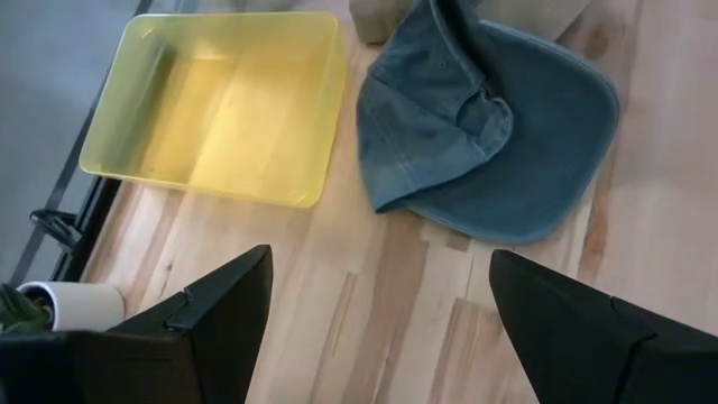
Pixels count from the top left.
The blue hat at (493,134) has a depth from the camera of 0.32 m.
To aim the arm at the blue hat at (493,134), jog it 0.11 m right and 0.01 m up.
